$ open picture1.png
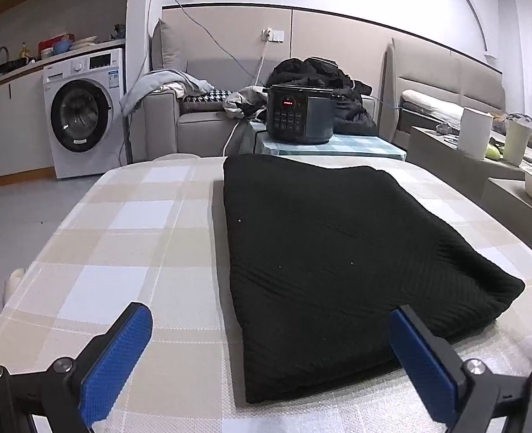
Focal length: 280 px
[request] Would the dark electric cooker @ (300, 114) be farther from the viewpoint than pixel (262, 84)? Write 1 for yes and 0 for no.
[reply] 0
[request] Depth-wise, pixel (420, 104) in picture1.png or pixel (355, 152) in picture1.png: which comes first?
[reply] Pixel (355, 152) in picture1.png.
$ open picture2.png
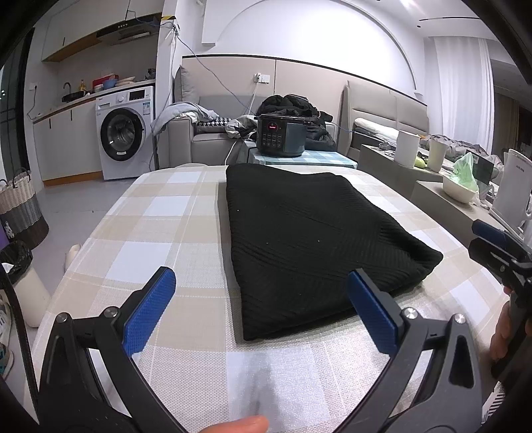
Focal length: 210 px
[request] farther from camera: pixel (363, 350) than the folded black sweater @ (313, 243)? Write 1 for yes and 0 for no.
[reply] 0
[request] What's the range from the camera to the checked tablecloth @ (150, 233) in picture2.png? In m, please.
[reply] 0.33 m.
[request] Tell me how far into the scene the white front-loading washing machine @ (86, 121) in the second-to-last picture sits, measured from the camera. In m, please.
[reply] 1.80 m.
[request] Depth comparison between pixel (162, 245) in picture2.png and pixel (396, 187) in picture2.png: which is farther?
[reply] Pixel (396, 187) in picture2.png.
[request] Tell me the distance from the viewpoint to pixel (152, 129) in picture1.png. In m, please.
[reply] 1.67 m.
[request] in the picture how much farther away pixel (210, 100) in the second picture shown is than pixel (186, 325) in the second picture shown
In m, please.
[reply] 2.10 m.
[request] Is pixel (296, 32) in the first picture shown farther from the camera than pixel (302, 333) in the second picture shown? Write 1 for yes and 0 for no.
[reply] 1
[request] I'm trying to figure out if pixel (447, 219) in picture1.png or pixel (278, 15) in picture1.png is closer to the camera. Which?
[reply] Pixel (447, 219) in picture1.png.
